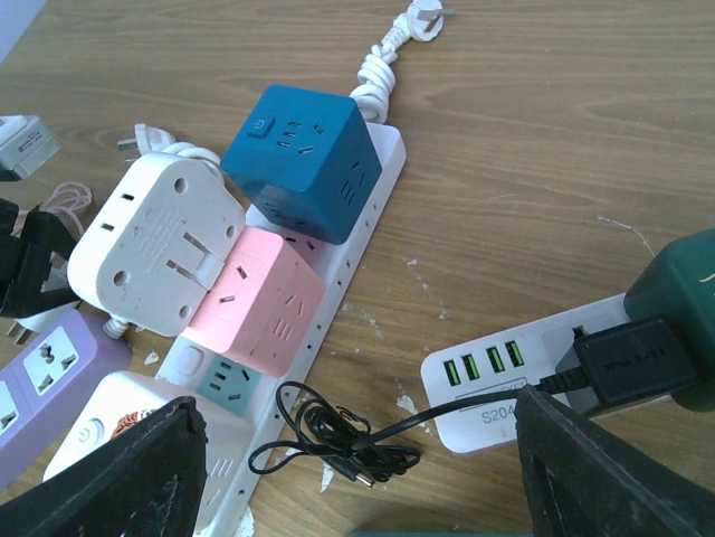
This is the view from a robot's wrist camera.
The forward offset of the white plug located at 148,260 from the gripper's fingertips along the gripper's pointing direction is 7 cm.
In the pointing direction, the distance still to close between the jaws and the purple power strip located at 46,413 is 13 cm.
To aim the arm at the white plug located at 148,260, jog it 8 cm left and 0 cm up.
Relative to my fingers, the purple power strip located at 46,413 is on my left.
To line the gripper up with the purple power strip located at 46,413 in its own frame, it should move 20 cm left and 13 cm down.
